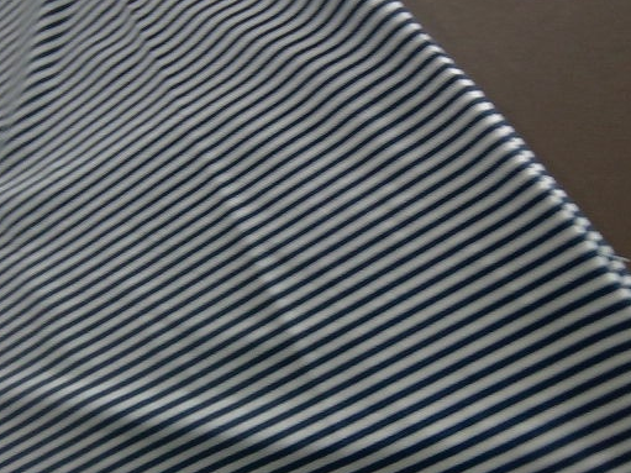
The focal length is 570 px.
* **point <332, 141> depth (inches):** 9.7
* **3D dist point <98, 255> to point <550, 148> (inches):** 8.6
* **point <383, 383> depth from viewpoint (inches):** 8.9
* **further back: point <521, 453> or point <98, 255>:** point <98, 255>
